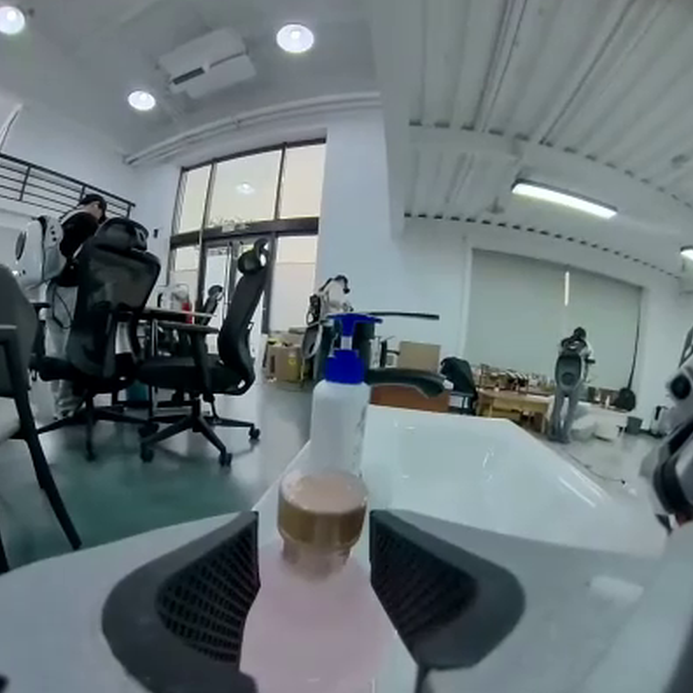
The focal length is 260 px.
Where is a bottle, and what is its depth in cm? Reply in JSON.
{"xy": [340, 401], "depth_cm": 18.9}
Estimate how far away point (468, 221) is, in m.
3.369
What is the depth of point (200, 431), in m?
1.305
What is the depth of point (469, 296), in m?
3.627
